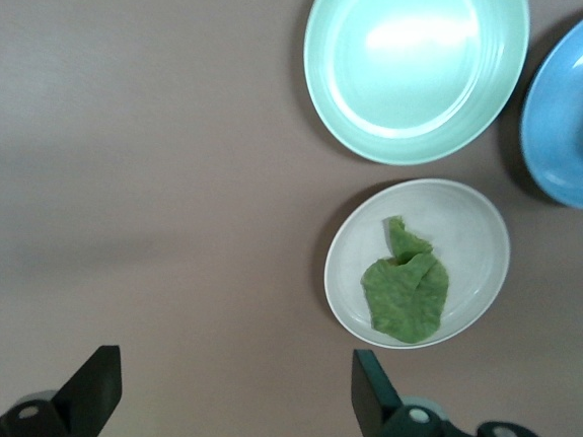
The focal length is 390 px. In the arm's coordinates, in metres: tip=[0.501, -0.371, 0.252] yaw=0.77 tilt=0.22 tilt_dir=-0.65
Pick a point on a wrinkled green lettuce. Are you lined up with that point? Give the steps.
Wrinkled green lettuce: at (406, 286)
Going straight down, the gripper lands at: (242, 205)
Error right in the picture ≈ 0.175 m
Error up in the picture ≈ -0.091 m
Picture right, in the arm's axes = (cos(yaw), sin(yaw)) = (cos(0.77), sin(0.77)) = (0.718, 0.696)
Picture up, in the arm's axes = (-sin(yaw), cos(yaw)) = (-0.696, 0.718)
Move = error right × picture right + error up × picture up = 0.175 × (0.718, 0.696) + (-0.091) × (-0.696, 0.718) = (0.189, 0.056) m
New position = tip + move = (0.501, -0.371) + (0.189, 0.056) = (0.690, -0.315) m
Distance to move = √(0.189² + 0.056²) = 0.197 m
Lined up (within 0.02 m)? 0.197 ≥ 0.02, so no
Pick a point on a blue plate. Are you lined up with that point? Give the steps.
Blue plate: at (553, 116)
Going straight down, the gripper lands at: (242, 205)
Error right in the picture ≈ 0.303 m
Error up in the picture ≈ 0.086 m
Picture right, in the arm's axes = (cos(yaw), sin(yaw)) = (cos(0.77), sin(0.77)) = (0.718, 0.696)
Picture up, in the arm's axes = (-sin(yaw), cos(yaw)) = (-0.696, 0.718)
Move = error right × picture right + error up × picture up = 0.303 × (0.718, 0.696) + 0.086 × (-0.696, 0.718) = (0.158, 0.273) m
New position = tip + move = (0.501, -0.371) + (0.158, 0.273) = (0.659, -0.098) m
Distance to move = √(0.158² + 0.273²) = 0.315 m
Lined up (within 0.02 m)? 0.315 ≥ 0.02, so no
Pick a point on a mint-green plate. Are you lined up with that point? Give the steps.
Mint-green plate: at (415, 55)
Going straight down, the gripper lands at: (242, 205)
Error right in the picture ≈ 0.165 m
Error up in the picture ≈ 0.143 m
Picture right, in the arm's axes = (cos(yaw), sin(yaw)) = (cos(0.77), sin(0.77)) = (0.718, 0.696)
Picture up, in the arm's axes = (-sin(yaw), cos(yaw)) = (-0.696, 0.718)
Move = error right × picture right + error up × picture up = 0.165 × (0.718, 0.696) + 0.143 × (-0.696, 0.718) = (0.019, 0.218) m
New position = tip + move = (0.501, -0.371) + (0.019, 0.218) = (0.520, -0.153) m
Distance to move = √(0.019² + 0.218²) = 0.219 m
Lined up (within 0.02 m)? 0.219 ≥ 0.02, so no
